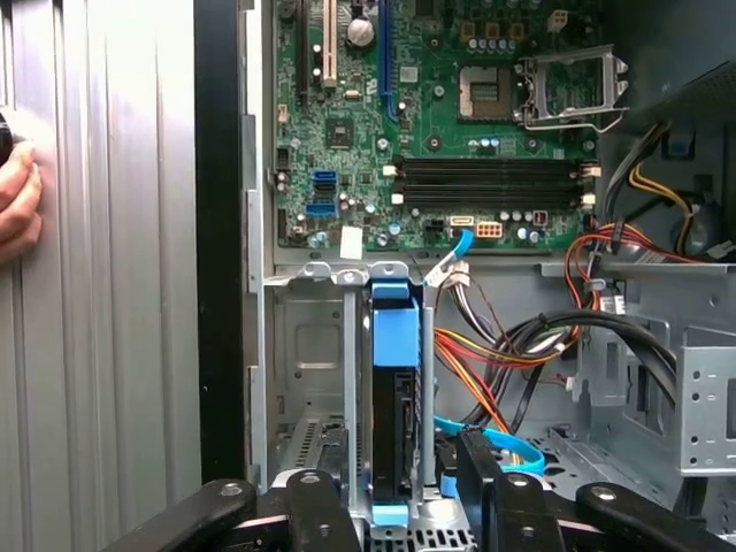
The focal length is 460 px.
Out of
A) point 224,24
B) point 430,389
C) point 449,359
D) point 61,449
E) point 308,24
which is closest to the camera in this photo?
point 224,24

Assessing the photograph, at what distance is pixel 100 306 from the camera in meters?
0.358

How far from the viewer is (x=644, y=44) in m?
0.298

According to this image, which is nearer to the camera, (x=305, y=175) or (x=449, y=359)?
(x=449, y=359)

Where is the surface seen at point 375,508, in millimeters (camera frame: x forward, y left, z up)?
(208, -3, -104)

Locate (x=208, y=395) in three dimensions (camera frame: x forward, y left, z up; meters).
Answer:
(0.190, 0.067, -0.047)

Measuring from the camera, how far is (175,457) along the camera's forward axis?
0.362 metres

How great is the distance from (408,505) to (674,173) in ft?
1.068

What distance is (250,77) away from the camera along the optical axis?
0.632ft

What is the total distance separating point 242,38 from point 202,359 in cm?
13.4

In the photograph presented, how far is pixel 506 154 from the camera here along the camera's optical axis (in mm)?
342

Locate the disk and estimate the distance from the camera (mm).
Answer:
(393, 397), 213 mm

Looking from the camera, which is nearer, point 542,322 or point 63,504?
point 542,322

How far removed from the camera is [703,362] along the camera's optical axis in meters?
0.205

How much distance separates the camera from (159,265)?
14.08 inches

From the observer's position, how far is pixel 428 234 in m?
0.342

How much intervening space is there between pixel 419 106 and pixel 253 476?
0.273 m

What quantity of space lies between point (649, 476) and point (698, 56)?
0.250 meters
